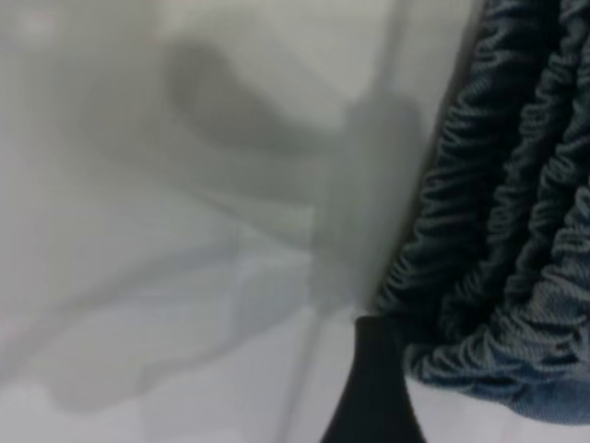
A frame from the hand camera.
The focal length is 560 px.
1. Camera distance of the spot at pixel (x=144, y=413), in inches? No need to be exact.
6 in.
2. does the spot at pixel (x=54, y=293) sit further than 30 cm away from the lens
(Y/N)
N.
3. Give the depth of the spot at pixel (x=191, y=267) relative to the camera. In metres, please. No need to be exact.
0.13 m.
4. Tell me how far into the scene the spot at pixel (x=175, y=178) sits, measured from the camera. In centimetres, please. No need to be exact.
12 cm.
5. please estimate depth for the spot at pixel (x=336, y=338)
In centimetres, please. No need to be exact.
16 cm.
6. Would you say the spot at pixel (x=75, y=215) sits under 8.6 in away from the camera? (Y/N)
Y.
